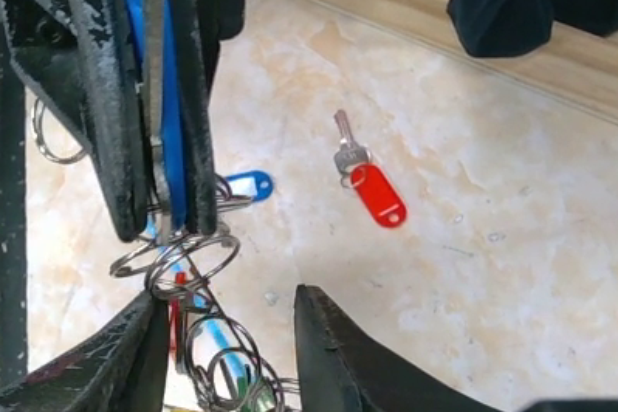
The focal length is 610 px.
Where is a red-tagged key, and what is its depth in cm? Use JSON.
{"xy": [386, 208], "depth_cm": 39.6}
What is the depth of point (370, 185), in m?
0.403
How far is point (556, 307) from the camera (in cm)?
35.8
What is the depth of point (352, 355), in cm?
9.8
